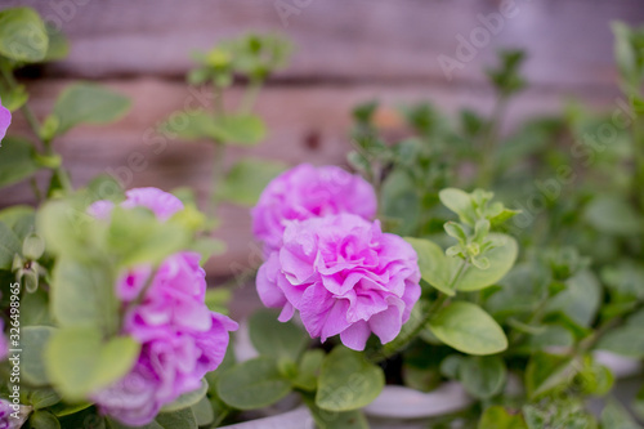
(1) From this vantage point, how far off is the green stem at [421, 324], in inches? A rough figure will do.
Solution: Close to 13 inches.
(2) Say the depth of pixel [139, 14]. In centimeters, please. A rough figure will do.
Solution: Roughly 43 centimeters.
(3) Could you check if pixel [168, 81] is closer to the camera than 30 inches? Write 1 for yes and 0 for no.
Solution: 1
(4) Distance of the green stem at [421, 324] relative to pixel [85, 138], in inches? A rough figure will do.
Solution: Around 8 inches.
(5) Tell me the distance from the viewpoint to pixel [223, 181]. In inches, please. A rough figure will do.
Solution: Around 18 inches.
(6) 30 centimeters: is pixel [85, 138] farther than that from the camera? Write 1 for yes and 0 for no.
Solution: 1
